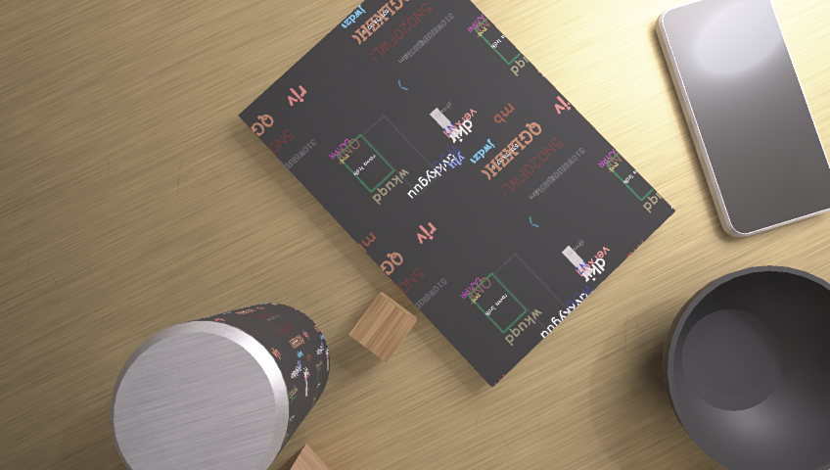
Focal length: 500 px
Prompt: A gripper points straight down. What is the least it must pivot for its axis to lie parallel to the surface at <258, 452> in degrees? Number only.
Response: 89

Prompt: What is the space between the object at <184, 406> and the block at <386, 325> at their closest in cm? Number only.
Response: 1.8

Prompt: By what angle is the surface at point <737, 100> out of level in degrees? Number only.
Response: 0

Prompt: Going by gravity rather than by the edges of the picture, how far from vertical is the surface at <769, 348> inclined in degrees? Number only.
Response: 87

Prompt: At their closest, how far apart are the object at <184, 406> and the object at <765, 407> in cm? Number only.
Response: 18.9

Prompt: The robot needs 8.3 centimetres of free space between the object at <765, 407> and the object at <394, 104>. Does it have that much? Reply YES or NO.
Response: NO

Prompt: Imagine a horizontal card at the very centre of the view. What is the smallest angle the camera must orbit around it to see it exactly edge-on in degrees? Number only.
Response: 87

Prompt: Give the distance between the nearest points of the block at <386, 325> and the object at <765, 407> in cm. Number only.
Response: 13.9

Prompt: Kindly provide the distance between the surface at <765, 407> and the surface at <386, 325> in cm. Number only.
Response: 23.6

